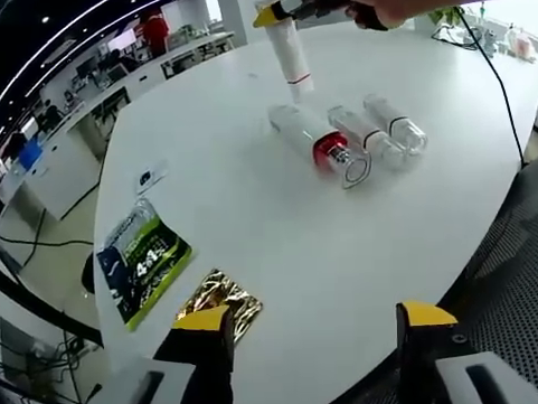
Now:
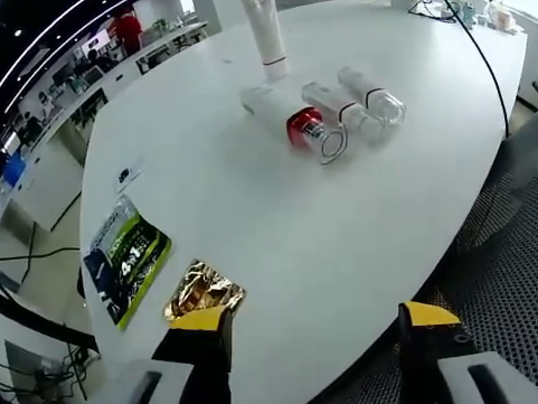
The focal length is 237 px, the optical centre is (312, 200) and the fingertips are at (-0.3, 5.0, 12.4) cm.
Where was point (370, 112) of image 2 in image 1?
[394, 140]
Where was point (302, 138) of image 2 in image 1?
[327, 161]
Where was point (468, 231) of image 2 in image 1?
[477, 260]
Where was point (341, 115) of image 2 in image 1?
[366, 142]
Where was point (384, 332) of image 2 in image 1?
[390, 354]
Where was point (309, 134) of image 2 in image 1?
[334, 158]
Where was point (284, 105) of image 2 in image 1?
[311, 127]
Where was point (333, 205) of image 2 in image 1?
[354, 228]
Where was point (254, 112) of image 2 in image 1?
[280, 130]
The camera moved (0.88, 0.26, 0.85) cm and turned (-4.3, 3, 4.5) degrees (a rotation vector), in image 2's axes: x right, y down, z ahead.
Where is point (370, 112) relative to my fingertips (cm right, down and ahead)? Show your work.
In image 1: (394, 140)
Lens distortion: small
With the camera's turn undone = (394, 140) rotated by (4.3, -3, -4.5) degrees = (376, 116)
Parallax in x = 376 - 370 = 6 px, too small to triangulate
Estimated depth ≈ 23.4 cm
Right of the camera ≈ 6.2 cm
Down from the camera ≈ -9.3 cm
Offset = (right, down, depth) - fingertips = (6.2, -9.3, 23.4) - (-0.3, 5.0, 12.4) = (6.5, -14.3, 11.0) cm
Between the fingers? no
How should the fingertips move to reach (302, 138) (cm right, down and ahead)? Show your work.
In image 1: (327, 161)
Lens distortion: small
With the camera's turn undone = (327, 161) rotated by (4.3, -3, -4.5) degrees = (311, 142)
Parallax in x = 311 - 302 = 9 px, too small to triangulate
Estimated depth ≈ 23.0 cm
Right of the camera = (x - centre x) * depth / focal length = (302 - 312) * 23.0 / 237 = -1.0 cm
Down from the camera = (y - centre y) * depth / focal length = (138 - 200) * 23.0 / 237 = -6.0 cm
Offset = (right, down, depth) - fingertips = (-1.0, -6.0, 23.0) - (-0.3, 5.0, 12.4) = (-0.7, -11.0, 10.6) cm
Between the fingers? no
